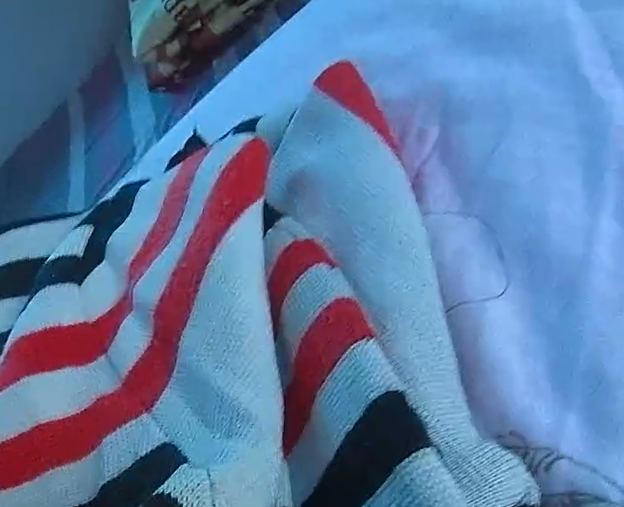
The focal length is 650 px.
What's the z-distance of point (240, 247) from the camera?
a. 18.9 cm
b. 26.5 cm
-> a
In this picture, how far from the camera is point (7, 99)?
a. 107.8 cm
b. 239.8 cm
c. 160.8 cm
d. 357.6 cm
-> c
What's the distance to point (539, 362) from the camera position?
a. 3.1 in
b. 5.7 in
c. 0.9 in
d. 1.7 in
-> b
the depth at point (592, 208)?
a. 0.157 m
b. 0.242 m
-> a
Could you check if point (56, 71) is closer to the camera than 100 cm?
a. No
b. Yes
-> a
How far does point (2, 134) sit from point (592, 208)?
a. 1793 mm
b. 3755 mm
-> a
